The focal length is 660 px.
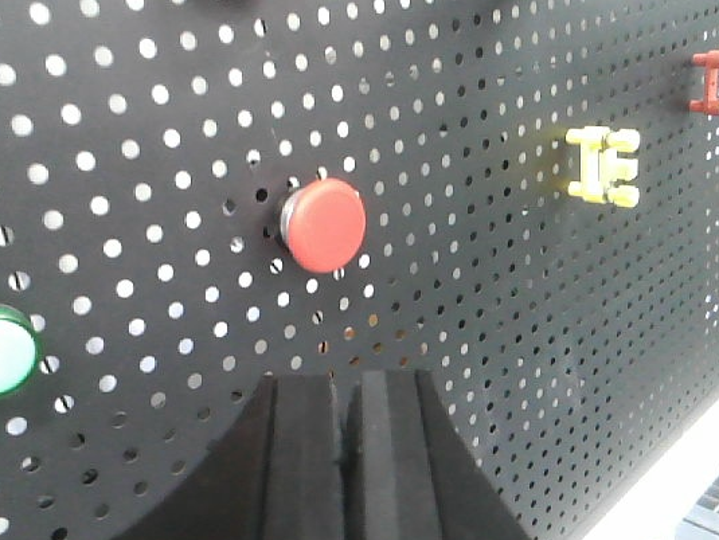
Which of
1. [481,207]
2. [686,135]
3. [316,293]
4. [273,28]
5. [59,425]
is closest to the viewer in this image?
[59,425]

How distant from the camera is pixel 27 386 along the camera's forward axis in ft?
0.751

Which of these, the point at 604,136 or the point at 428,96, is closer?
the point at 428,96

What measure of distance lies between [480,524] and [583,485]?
1.514 ft

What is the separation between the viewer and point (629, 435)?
529mm

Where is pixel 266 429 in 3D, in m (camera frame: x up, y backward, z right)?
(-0.022, -0.093, -0.013)

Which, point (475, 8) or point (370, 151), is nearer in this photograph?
point (370, 151)

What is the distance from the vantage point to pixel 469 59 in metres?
0.338

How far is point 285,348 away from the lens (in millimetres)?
296

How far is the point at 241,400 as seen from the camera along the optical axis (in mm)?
287

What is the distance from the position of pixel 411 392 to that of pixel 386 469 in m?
0.020

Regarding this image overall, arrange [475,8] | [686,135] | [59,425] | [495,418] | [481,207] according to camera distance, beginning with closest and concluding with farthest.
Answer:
[59,425] < [475,8] < [481,207] < [495,418] < [686,135]

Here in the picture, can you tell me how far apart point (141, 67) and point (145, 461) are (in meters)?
0.150

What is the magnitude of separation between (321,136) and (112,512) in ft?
0.569

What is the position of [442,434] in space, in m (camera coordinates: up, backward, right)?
(-0.023, -0.094, 0.012)

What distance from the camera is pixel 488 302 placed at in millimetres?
386

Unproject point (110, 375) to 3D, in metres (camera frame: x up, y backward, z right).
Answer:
(-0.039, -0.247, -0.092)

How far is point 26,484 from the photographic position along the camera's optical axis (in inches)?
9.26

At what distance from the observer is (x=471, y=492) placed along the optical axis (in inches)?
3.24

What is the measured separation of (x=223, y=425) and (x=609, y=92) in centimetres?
31.6

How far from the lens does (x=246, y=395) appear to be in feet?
0.944

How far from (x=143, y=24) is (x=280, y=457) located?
0.637ft

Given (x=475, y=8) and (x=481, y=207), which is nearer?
(x=475, y=8)
